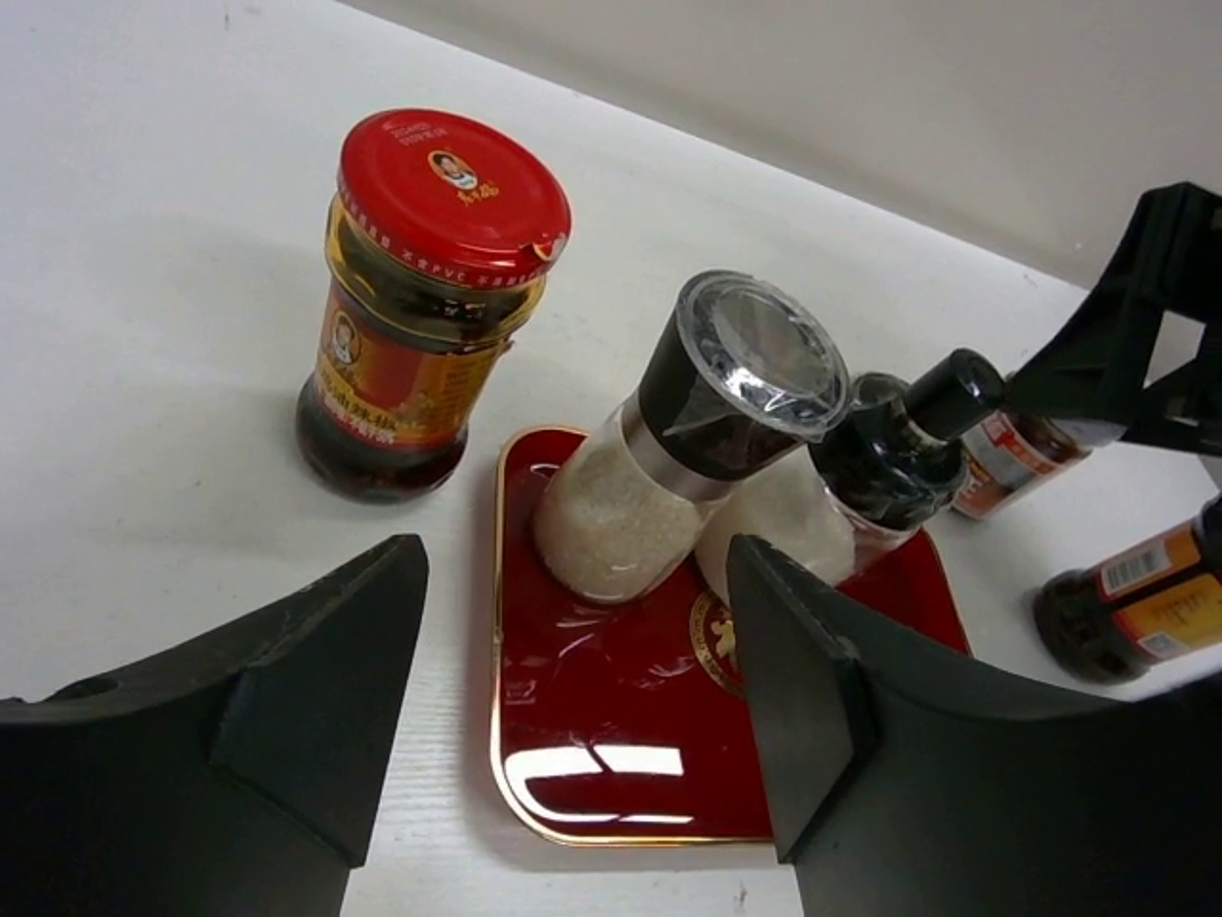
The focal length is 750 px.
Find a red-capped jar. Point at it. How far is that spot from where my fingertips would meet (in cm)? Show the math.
Where the fingertips would meet: pixel (573, 552), depth ~ 14.9 cm
Red-capped jar: pixel (447, 224), depth ~ 19.4 cm
Ahead = object depth - fingertip depth = 19.4 - 14.9 = 4.5 cm
Right of the fingertips ~ -3.4 cm
Down from the fingertips ~ -8.0 cm
Distance = sqrt(ahead**2 + right**2 + down**2) = sqrt(4.5**2 + (-3.4)**2 + (-8.0)**2) = 9.8 cm
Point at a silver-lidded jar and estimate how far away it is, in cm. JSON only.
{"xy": [745, 381], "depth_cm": 21.2}
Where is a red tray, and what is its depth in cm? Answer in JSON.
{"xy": [621, 725], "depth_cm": 28.3}
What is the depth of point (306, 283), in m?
0.341
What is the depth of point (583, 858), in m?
0.254
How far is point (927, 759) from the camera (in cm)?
6.1
